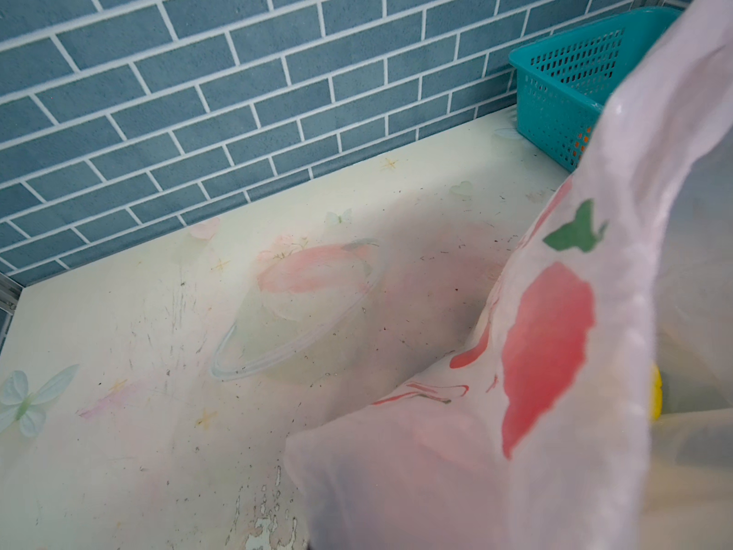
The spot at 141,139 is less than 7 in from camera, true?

No.

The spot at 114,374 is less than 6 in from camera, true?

No.

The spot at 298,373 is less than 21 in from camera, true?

Yes.

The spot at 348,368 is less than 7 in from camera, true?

No.

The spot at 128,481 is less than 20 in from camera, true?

Yes.

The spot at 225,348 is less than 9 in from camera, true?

No.

